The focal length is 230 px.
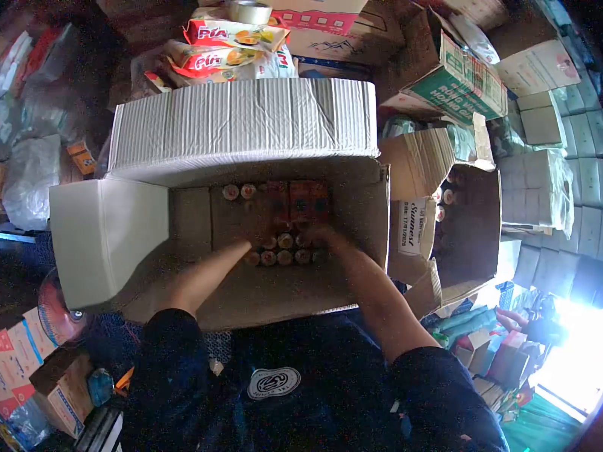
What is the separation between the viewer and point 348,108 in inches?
13.59

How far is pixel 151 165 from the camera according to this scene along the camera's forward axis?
30.5cm

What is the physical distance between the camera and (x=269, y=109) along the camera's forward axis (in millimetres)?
329

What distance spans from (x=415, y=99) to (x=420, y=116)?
14.7cm

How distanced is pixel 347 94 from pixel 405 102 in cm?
56.7

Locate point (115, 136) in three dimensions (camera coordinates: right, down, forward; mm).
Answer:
(-321, -161, 284)

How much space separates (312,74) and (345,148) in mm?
557

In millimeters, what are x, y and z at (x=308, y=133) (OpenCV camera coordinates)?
(12, -147, 348)

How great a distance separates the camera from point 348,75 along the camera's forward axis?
740mm

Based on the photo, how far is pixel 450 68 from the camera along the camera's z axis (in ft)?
1.517

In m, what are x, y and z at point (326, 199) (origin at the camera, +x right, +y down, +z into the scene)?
(0.067, -0.071, 0.613)

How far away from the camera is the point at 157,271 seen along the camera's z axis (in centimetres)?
41.6

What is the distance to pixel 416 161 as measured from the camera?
43.9 centimetres

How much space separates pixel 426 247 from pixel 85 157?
5.828 ft

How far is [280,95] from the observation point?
32.6cm

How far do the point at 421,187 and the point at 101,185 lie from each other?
0.628 m

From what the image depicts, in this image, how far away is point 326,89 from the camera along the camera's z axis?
33.1cm

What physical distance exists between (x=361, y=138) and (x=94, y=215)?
480 mm
